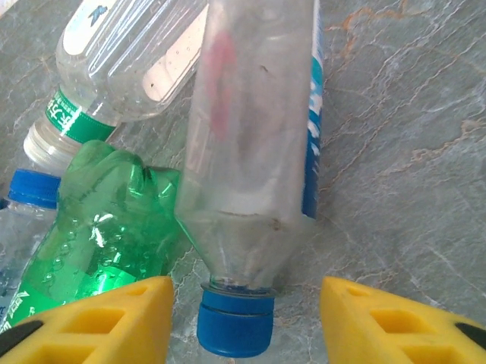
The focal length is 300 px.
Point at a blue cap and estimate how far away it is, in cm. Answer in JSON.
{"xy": [235, 322], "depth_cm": 10.7}
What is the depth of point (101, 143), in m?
0.146
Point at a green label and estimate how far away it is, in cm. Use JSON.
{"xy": [76, 118], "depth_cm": 17.5}
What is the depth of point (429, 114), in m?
0.137
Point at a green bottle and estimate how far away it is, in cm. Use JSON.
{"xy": [99, 227], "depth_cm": 12.4}
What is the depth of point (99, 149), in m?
0.142
